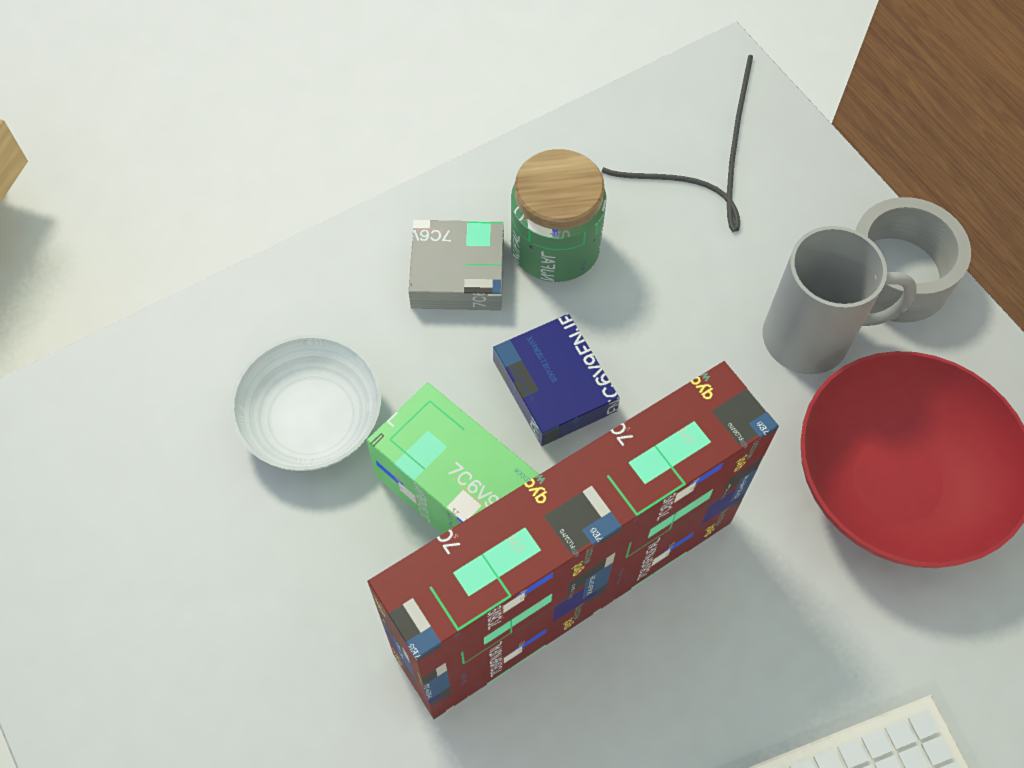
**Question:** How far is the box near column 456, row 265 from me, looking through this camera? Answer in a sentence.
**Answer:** It's roughly 998 mm from the lens.

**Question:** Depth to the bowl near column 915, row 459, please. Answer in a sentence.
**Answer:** It's 947 mm away.

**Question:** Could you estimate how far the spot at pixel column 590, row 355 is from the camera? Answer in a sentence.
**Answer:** I'd estimate 962 mm.

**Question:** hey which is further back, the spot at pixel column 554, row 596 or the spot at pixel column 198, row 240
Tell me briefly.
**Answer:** the spot at pixel column 198, row 240

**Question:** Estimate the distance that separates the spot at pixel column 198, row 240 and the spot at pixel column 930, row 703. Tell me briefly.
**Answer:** Straight line: 1515 mm.

